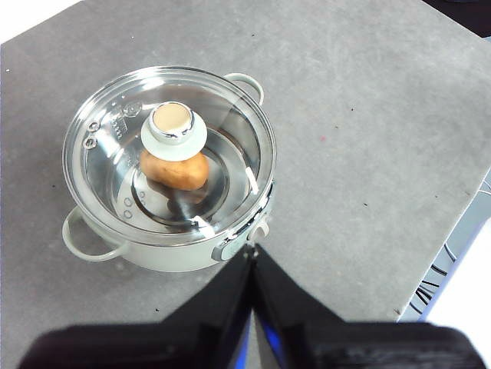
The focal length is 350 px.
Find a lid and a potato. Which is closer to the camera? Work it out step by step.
Lid: at (166, 114), depth: about 36.1 cm
Potato: at (186, 174), depth: about 43.2 cm
Compare the depths: 36.1 < 43.2
Closer to the camera: lid
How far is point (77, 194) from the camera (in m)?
0.37
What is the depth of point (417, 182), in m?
0.58
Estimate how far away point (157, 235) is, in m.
0.36
